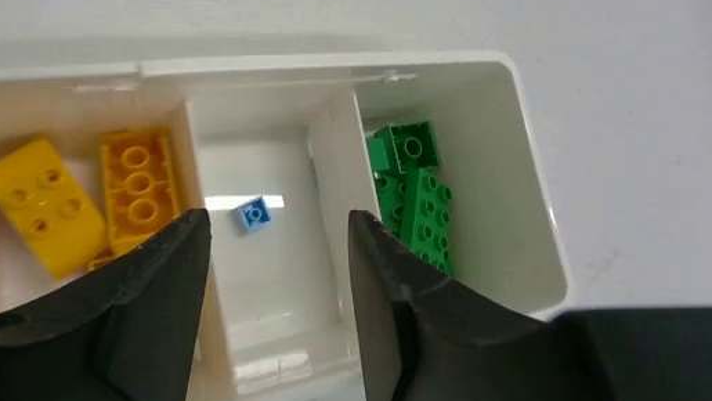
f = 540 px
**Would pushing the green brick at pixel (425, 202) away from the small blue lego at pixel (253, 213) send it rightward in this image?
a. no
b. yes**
b

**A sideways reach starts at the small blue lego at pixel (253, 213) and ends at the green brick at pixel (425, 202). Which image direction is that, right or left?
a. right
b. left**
a

